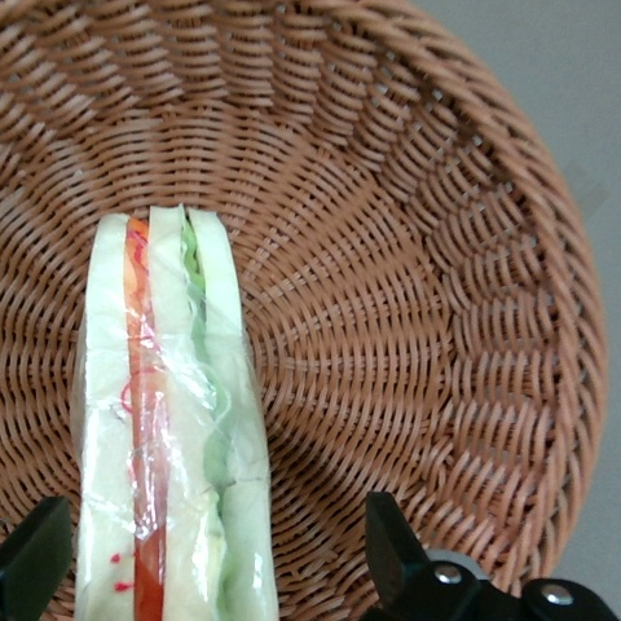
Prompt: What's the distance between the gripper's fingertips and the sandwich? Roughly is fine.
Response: approx. 38 mm

